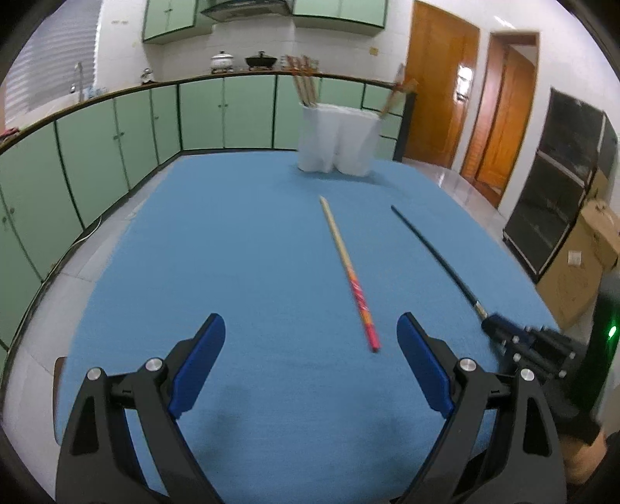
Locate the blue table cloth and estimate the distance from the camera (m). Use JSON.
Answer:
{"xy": [233, 252], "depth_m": 0.240}

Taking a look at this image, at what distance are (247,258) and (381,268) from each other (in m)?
0.140

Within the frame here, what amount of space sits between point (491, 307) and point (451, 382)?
8.64 inches

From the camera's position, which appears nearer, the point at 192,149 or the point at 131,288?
the point at 131,288

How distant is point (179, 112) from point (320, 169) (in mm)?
2139

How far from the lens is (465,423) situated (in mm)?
43

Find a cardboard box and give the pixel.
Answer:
[581, 268]

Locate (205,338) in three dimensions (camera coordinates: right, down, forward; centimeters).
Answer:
(-4.5, 3.6, 8.9)

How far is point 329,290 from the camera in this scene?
21.6cm

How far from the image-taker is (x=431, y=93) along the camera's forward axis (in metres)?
1.964

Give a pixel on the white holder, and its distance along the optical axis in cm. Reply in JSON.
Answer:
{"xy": [337, 140], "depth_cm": 39.2}

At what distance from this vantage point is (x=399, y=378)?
0.153 m

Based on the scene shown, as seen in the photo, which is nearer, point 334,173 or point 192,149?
point 334,173

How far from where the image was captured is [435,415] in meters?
0.128

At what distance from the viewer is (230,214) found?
0.967 feet

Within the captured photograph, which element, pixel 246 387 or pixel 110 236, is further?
pixel 110 236

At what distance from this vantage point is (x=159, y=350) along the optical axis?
0.484ft

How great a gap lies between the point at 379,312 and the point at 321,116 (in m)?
0.322

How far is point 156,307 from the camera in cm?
17.6

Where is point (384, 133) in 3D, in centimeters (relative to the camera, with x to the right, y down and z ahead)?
(65.1, -108.4, 186.7)
